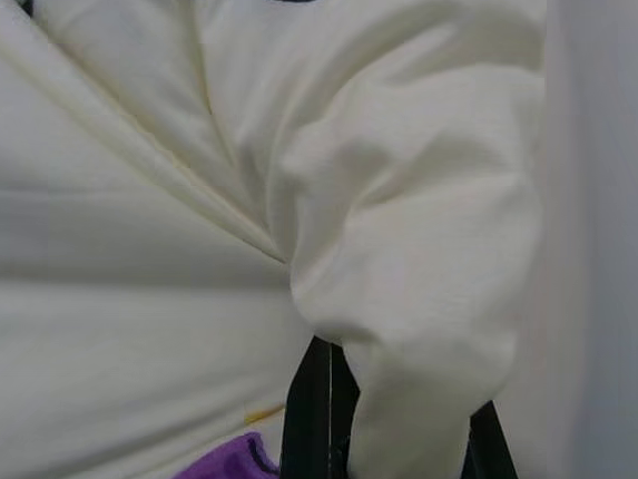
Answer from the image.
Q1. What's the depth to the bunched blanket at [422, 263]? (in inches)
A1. About 2.6 inches.

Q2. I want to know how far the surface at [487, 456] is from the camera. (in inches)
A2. About 2.5 inches.

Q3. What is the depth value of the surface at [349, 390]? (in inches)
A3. About 2.7 inches.

